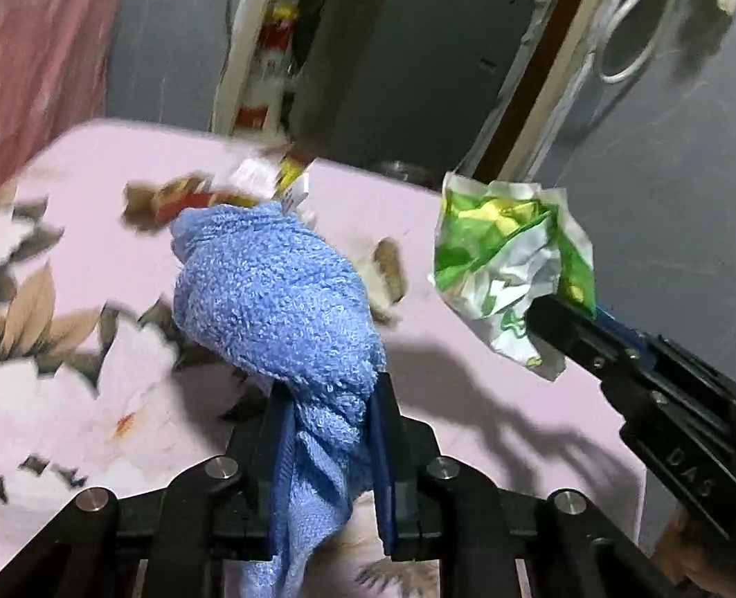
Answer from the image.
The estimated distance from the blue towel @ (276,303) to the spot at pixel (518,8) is 138.6 cm.
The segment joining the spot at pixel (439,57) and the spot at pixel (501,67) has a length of 23.7 cm.
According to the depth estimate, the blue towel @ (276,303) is 10.6 cm from the camera.
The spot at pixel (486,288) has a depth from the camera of 16.4 cm.
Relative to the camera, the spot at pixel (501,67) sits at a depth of 117.1 cm.
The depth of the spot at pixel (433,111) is 121.6 cm.
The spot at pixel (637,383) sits 12.4 cm from the camera.
